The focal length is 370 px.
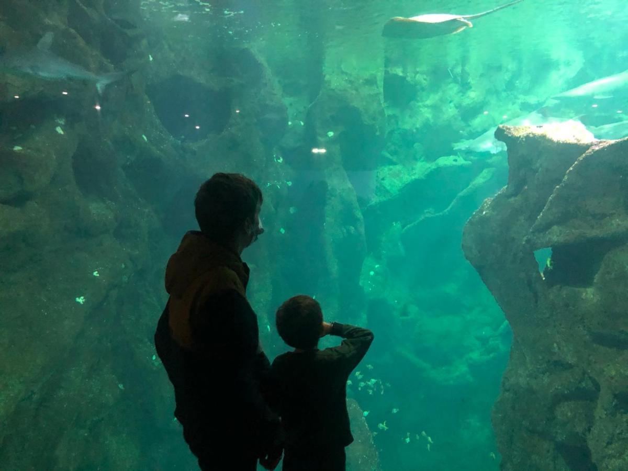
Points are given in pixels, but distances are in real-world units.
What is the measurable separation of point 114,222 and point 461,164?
16960 millimetres

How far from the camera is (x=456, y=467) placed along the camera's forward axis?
16500 mm

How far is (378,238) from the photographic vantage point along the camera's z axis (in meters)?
20.3

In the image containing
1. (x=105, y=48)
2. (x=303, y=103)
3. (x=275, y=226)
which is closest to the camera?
(x=105, y=48)

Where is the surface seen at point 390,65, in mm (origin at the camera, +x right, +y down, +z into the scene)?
(4439, -9832, 21672)

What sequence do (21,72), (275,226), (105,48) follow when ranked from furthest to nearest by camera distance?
1. (275,226)
2. (105,48)
3. (21,72)

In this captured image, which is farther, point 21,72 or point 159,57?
point 159,57

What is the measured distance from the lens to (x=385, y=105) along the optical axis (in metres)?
20.8

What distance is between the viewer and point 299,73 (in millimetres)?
19578

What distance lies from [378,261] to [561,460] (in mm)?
12982

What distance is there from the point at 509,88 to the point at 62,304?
28182mm

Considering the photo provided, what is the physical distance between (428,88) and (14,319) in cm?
2222

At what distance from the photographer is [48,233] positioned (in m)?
8.85

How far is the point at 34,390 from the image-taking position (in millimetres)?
7934

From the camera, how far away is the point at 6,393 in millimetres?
7367

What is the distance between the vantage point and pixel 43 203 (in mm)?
8828

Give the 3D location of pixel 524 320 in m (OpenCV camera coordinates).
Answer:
(5.01, 2.01, 8.92)

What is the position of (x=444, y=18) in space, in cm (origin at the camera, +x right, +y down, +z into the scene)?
(379, -630, 1087)

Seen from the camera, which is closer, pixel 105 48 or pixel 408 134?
pixel 105 48

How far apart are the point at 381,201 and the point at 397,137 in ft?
13.3

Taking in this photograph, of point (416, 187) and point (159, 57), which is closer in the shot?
point (159, 57)

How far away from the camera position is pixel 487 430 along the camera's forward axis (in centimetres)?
1694

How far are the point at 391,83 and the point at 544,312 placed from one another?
16.1m
